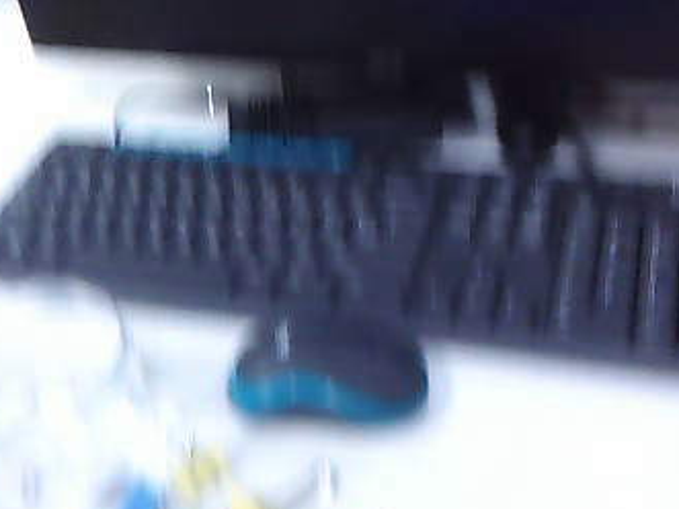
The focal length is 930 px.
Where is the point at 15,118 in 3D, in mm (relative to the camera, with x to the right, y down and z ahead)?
(-271, -114, 754)

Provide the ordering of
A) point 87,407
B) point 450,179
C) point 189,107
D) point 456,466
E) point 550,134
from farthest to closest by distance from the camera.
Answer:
point 189,107, point 550,134, point 450,179, point 87,407, point 456,466

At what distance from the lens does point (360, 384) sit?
1.437ft

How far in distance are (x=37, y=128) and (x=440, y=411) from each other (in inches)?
17.24

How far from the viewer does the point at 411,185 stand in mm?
555

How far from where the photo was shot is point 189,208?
567 millimetres

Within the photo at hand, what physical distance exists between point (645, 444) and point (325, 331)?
148mm

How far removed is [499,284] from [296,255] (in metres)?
0.111

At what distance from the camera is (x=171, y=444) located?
454 mm

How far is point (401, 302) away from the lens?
0.489 m

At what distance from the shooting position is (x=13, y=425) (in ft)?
1.551

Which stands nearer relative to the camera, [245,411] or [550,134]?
[245,411]

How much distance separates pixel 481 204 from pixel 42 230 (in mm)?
268

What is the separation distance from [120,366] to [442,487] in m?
0.185

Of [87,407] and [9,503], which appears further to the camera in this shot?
[87,407]

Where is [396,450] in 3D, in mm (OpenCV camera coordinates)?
(25, 89, 440)

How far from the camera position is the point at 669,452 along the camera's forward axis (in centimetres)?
42.8

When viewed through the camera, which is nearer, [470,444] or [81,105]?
[470,444]

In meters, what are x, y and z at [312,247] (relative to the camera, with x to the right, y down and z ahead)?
(-0.015, -0.004, 0.526)

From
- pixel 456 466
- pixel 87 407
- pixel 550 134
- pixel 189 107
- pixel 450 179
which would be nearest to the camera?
pixel 456 466

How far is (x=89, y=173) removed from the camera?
23.90 inches

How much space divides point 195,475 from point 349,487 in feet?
0.234

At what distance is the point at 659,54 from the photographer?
19.63 inches
